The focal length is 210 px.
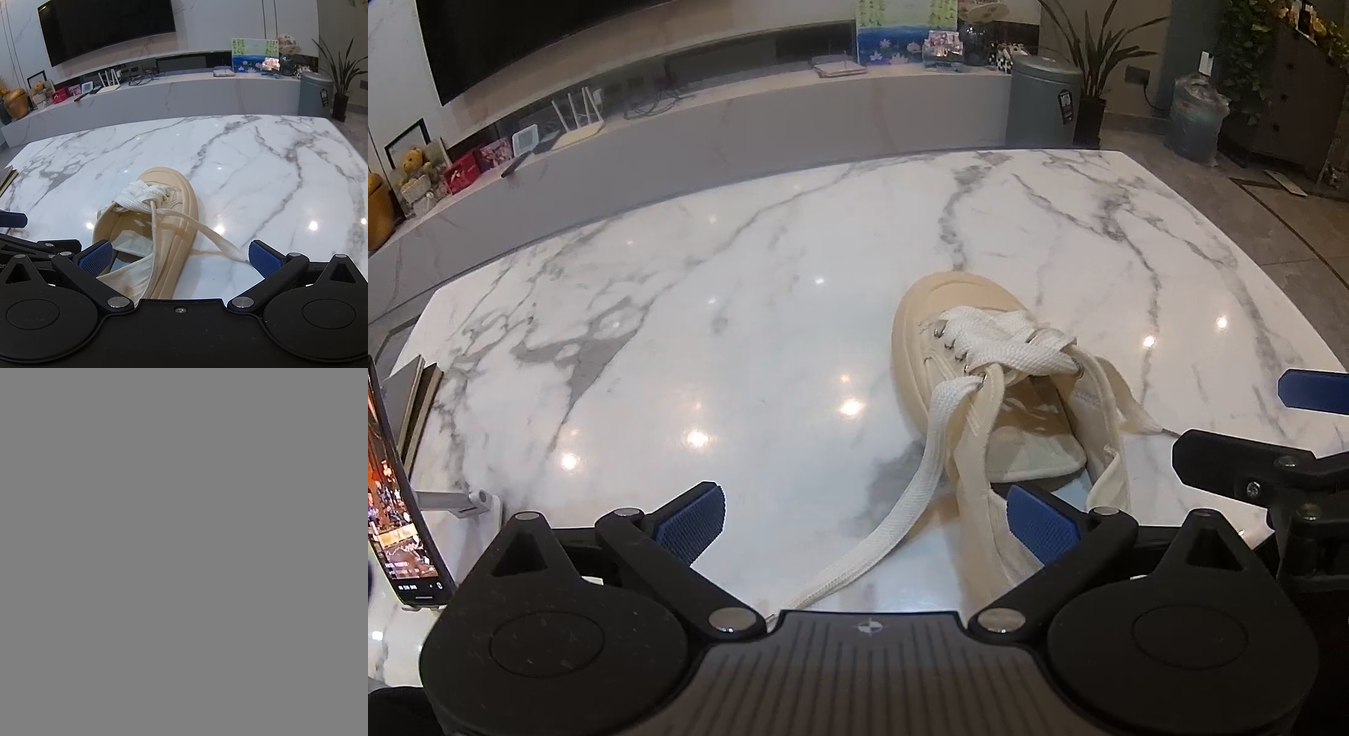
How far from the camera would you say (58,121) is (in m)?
1.693

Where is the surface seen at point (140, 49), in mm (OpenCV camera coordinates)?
(-354, -1109, 1466)

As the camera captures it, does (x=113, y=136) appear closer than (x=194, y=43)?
Yes

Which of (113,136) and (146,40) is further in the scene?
(146,40)

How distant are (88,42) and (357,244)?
1.992 m

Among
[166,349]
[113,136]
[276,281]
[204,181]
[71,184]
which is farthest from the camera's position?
[113,136]

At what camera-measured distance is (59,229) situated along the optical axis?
13.22 inches

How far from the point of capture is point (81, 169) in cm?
48.0

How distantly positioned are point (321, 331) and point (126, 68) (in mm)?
1941

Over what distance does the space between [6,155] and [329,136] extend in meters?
2.830

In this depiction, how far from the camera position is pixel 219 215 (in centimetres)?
32.1

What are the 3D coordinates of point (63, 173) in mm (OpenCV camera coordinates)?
(-308, -29, 481)

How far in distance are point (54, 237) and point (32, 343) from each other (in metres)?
0.357

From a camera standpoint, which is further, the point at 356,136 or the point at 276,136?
the point at 356,136

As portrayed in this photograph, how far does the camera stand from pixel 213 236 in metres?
0.253

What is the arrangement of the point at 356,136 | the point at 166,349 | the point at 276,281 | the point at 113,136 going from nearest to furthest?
the point at 166,349 → the point at 276,281 → the point at 113,136 → the point at 356,136

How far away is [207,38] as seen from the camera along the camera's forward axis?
1365mm

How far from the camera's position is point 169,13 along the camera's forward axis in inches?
46.35

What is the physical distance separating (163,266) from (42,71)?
2341 millimetres

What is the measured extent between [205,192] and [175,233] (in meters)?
0.135

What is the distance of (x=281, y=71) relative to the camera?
1.341 meters

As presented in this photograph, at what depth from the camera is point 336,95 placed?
1.243 meters

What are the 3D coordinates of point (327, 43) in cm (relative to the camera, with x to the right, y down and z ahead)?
(116.8, -115.6, 113.9)
